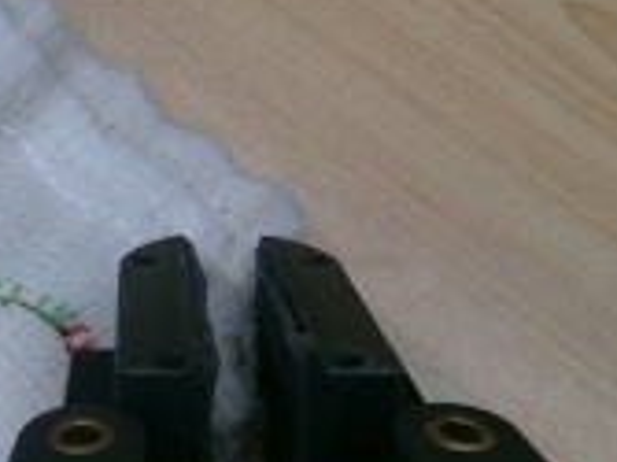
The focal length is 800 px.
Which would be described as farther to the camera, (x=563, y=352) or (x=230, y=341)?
(x=563, y=352)

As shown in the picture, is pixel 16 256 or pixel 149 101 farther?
pixel 149 101

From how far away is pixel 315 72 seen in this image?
0.138 metres

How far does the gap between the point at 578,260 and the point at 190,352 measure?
7.7 cm

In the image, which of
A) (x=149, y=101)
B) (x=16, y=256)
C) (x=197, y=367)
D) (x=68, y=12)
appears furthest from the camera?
(x=68, y=12)

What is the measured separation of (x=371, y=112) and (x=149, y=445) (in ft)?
0.262

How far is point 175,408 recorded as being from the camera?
0.070 metres

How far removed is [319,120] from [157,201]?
0.042 m

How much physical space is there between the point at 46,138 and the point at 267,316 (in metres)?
0.040

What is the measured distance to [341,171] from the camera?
130 mm

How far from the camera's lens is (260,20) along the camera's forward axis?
14.1 centimetres

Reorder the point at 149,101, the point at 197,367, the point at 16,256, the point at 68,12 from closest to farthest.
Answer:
the point at 197,367 < the point at 16,256 < the point at 149,101 < the point at 68,12

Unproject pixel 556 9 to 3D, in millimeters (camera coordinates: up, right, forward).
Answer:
(38, 42, 150)

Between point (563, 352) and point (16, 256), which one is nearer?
point (16, 256)

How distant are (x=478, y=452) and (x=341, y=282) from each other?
25 mm

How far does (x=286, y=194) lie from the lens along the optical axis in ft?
0.389

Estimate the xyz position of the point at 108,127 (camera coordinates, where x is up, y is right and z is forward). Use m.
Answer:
(0.014, -0.027, 0.108)

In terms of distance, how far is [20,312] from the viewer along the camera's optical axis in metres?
0.090

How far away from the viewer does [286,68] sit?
0.137m

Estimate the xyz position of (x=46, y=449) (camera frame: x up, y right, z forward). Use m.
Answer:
(-0.018, -0.021, 0.062)

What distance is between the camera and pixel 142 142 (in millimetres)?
108

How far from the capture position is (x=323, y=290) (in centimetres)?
8.6

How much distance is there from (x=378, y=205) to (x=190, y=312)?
5.6cm
